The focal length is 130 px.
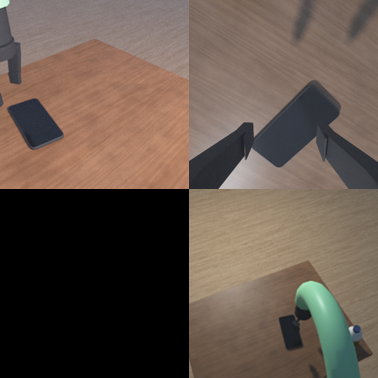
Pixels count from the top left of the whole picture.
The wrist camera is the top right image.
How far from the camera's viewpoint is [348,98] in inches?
8.71

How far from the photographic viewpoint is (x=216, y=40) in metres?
0.196

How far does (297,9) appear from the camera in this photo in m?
0.187

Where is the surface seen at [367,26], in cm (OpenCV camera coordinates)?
(12.9, -10.5, 19.4)

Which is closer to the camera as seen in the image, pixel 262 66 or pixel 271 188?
pixel 262 66

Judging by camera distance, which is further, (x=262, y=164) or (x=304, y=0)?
(x=262, y=164)

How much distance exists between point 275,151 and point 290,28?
212 mm

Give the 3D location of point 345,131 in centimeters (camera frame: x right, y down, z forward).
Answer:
(11.5, 7.0, 23.6)

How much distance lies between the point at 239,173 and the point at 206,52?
23.4cm

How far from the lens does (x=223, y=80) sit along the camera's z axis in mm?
211

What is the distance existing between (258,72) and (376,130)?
0.242 m

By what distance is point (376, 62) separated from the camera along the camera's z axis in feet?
0.678

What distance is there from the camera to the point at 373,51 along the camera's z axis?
20.2 cm

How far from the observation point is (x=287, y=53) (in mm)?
202

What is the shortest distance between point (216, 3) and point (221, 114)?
17.4 centimetres

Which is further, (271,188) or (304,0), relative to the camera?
(271,188)

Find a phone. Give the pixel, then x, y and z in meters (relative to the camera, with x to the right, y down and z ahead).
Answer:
(295, 126), at (0.021, 0.057, 0.224)

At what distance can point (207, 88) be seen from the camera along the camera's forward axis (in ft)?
0.702
